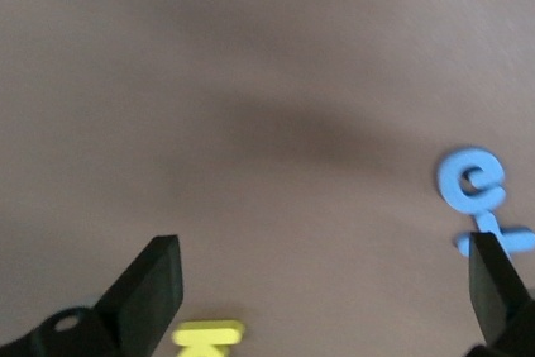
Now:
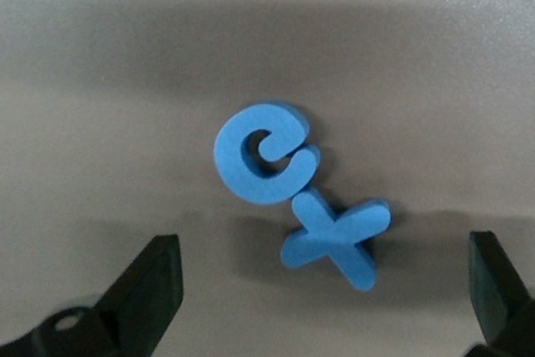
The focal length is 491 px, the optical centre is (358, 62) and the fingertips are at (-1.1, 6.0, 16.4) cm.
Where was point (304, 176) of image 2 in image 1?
[492, 203]
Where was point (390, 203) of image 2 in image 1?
out of view
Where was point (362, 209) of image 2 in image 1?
[520, 232]
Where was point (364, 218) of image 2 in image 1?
[521, 238]
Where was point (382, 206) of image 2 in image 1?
[531, 233]
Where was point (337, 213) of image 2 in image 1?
[498, 229]
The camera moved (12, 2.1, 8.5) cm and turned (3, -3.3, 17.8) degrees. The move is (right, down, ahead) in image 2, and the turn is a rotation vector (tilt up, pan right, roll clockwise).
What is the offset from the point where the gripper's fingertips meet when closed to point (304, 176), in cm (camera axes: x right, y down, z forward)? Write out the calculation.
Same point in image 1: (492, 203)
Lens distortion: small
With the camera's turn undone = (492, 203) rotated by (-3, 3.3, -17.8) degrees = (567, 180)
Shift in x = 567 − 304 = 263 px
Pixels from centre = 567 − 358 = 209 px
Depth = (focal length × move right − pixels from centre × move ahead) ÷ shift = (491 × 12 − 209 × 8.5) ÷ 263 = (5892 − 1776.5) ÷ 263 = 4115.5 ÷ 263 = 15.6 cm
Right of the camera = (x − centre x) × depth ÷ focal length = (304 − 358) × 15.6 ÷ 491 = -1.7 cm
Down from the camera = (y − centre y) × depth ÷ focal length = (176 − 62) × 15.6 ÷ 491 = 3.6 cm
Offset = (right, down, depth) − fingertips = (-1.7, 3.6, 15.6) − (-1.1, 6.0, 16.4) = (-0.6, -2.4, -0.8) cm
Between the fingers? no
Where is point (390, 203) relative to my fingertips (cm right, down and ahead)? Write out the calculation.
Same point in image 1: out of view, so can't triangulate
Estimated depth ≈ 16.0 cm
Right of the camera = (x − centre x) × depth ÷ focal length = (390 − 358) × 16.0 ÷ 491 = 1.0 cm
Down from the camera = (y − centre y) × depth ÷ focal length = (203 − 62) × 16.0 ÷ 491 = 4.6 cm
Offset = (right, down, depth) − fingertips = (1.0, 4.6, 16.0) − (-1.1, 6.0, 16.4) = (2.1, -1.4, -0.4) cm
Between the fingers? maybe
